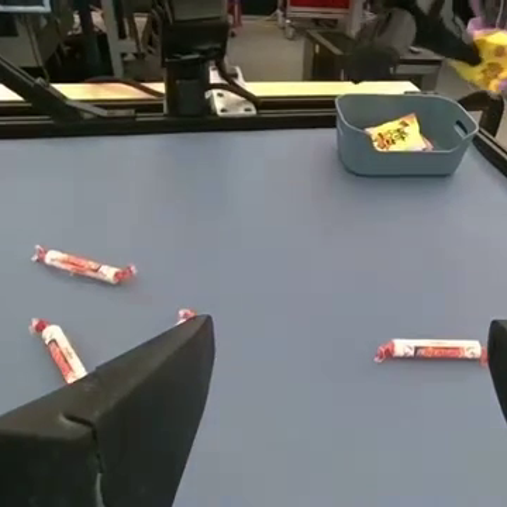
From the fingertips, the distance to the yellow candy packet at pixel (502, 44) comes to 334 millimetres.
